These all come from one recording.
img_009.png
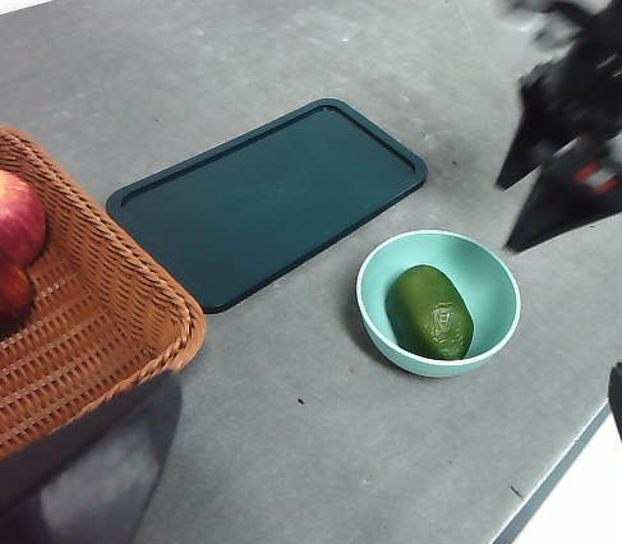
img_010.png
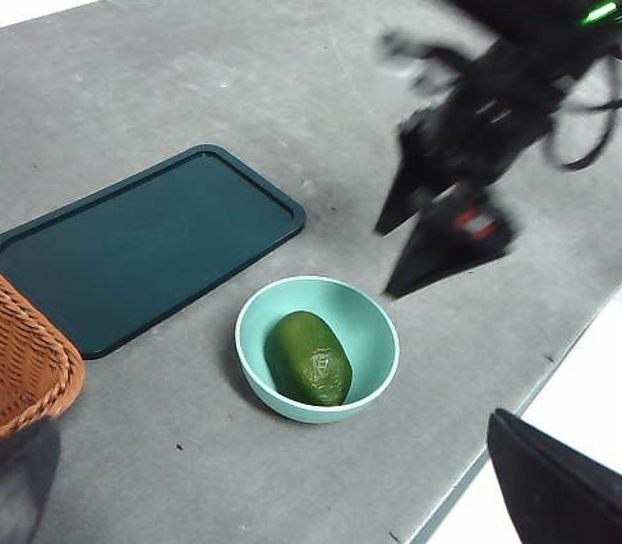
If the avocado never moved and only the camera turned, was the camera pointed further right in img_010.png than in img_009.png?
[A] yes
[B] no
A

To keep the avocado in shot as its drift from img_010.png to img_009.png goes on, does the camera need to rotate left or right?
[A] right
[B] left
A

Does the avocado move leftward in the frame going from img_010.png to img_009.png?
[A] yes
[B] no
B

